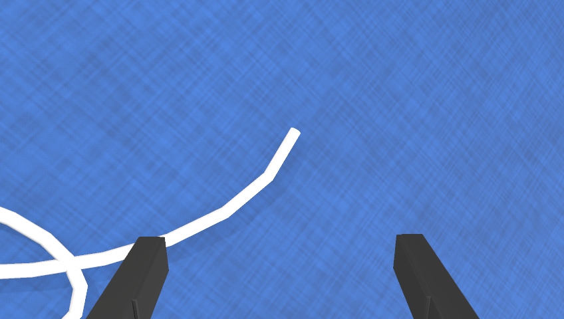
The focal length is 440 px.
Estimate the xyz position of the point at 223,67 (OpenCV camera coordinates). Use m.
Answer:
(-0.031, -0.049, 0.236)

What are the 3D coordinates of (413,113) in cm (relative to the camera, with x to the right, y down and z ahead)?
(8.3, -2.9, 28.1)

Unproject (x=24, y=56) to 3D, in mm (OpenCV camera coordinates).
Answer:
(-117, -47, 202)

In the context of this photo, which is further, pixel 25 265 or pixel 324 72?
pixel 324 72

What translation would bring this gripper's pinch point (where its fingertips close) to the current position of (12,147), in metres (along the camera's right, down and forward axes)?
(-0.121, -0.031, 0.075)

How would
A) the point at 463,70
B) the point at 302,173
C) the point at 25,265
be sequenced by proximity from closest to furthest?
1. the point at 25,265
2. the point at 302,173
3. the point at 463,70

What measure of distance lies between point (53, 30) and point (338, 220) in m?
0.18

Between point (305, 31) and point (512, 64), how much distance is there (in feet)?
0.53

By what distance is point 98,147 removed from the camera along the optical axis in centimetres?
21.2

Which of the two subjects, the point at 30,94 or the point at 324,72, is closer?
the point at 30,94

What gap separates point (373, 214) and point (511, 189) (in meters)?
0.12

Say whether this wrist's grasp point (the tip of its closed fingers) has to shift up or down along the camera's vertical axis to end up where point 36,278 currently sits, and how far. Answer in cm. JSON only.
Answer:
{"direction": "down", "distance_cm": 2.8}

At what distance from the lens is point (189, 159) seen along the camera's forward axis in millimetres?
228

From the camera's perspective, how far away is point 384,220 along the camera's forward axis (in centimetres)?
27.0

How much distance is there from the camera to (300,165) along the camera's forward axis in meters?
0.25

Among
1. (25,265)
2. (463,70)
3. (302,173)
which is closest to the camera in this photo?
(25,265)

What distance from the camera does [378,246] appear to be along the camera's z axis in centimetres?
26.8

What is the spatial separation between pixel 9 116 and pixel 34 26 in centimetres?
4.3

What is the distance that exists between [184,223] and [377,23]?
0.17 metres

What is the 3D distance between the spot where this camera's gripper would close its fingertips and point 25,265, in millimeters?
135

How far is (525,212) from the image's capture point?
31.4 centimetres

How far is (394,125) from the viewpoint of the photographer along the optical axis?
10.83 inches

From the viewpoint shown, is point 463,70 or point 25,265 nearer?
point 25,265

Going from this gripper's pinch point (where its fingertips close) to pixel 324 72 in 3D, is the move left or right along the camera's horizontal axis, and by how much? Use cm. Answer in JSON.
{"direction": "right", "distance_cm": 2.5}

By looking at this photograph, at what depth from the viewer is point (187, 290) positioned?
0.739 feet

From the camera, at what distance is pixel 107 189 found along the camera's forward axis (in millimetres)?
213

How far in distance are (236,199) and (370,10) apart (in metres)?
0.14
